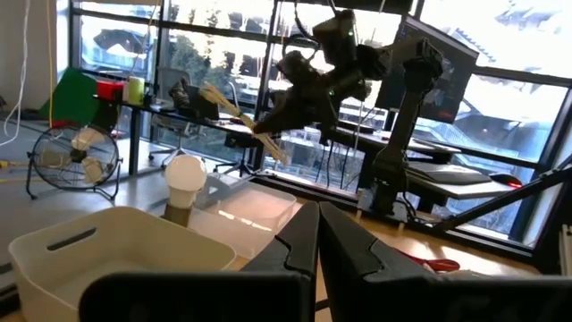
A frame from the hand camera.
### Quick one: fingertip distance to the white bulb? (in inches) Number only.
13.5

